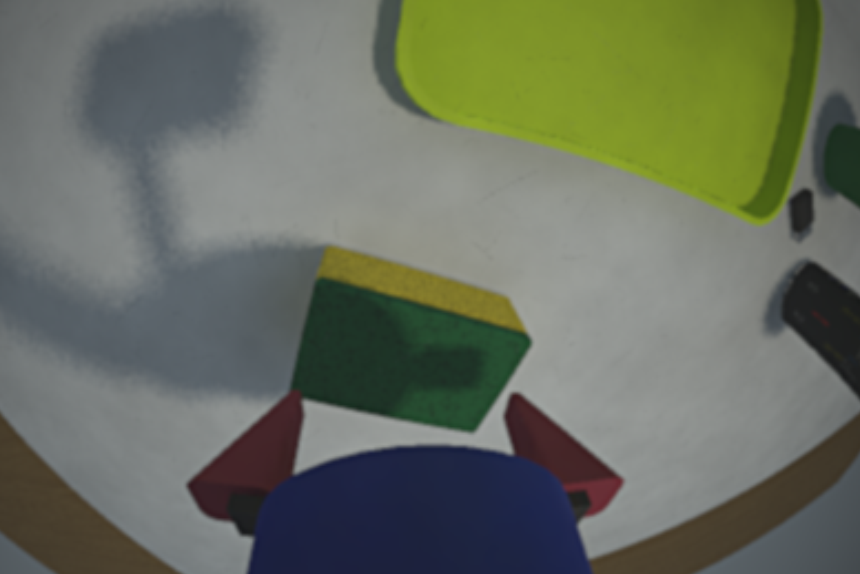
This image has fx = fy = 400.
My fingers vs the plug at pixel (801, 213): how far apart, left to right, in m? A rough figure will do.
Right by 0.25 m.
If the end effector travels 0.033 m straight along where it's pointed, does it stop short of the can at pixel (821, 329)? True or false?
False.
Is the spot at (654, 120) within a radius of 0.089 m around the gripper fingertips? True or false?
False.
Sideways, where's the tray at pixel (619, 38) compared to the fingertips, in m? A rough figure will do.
Right by 0.09 m.
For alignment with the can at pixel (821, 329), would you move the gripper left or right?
Right.
